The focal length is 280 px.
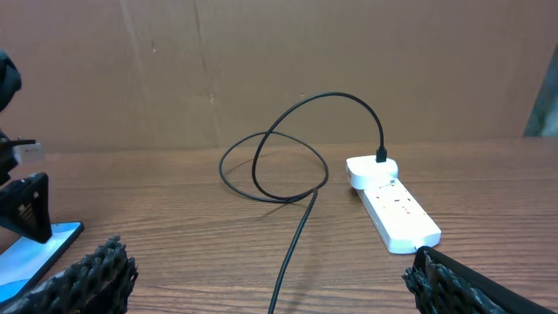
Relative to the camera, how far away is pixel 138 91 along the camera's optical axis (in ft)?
1.973

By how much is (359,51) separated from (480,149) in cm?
30.0

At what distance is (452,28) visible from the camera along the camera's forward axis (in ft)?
1.665

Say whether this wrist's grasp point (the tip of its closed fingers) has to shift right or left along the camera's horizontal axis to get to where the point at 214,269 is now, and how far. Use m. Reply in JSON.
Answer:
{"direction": "left", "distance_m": 0.070}

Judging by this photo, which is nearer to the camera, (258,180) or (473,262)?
(473,262)

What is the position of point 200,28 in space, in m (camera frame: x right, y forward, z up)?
(-0.144, 0.536, 0.242)

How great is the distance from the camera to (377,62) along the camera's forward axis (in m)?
0.542

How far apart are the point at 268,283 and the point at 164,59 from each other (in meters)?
0.477

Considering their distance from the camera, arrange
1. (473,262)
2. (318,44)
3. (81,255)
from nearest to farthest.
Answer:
1. (473,262)
2. (81,255)
3. (318,44)

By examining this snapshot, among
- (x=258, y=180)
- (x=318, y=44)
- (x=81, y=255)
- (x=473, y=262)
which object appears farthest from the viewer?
(x=318, y=44)

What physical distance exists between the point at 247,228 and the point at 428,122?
44.4 centimetres

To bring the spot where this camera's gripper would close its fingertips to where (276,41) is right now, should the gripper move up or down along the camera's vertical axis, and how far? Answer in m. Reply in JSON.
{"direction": "up", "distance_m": 0.252}

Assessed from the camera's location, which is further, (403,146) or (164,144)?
(164,144)

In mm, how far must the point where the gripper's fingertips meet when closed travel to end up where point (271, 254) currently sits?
255

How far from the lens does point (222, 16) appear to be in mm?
525

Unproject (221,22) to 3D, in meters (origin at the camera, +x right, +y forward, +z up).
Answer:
(-0.103, 0.529, 0.250)

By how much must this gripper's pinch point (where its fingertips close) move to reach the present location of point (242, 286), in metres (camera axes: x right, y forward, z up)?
(-0.036, 0.203, -0.103)

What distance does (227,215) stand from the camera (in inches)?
16.14

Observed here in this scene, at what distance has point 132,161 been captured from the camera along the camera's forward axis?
0.601m

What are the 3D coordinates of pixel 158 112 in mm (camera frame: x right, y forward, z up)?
(-259, 619, 95)

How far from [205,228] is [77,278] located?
331 mm

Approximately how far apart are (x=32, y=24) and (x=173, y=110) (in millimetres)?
310

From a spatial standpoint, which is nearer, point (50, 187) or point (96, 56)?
point (50, 187)

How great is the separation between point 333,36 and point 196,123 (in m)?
0.335

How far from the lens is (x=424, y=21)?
0.506 meters

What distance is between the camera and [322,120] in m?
0.602

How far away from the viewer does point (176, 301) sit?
0.288 m
